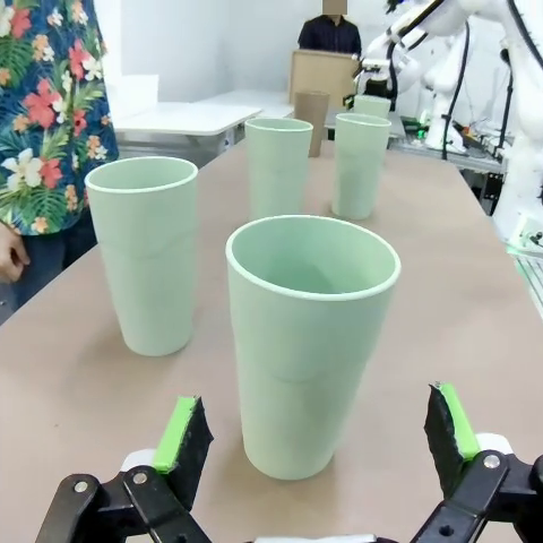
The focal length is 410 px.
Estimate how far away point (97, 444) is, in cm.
27.0
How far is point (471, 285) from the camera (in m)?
0.497
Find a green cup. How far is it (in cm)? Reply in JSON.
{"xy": [310, 341], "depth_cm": 18.0}
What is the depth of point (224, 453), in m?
0.277
